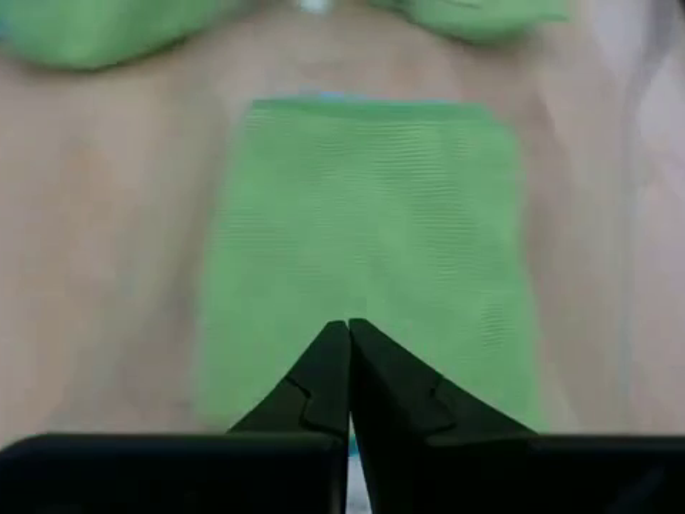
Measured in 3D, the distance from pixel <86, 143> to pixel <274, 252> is 142 mm.
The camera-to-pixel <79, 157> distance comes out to 245 mm.
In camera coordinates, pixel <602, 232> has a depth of 266 mm.
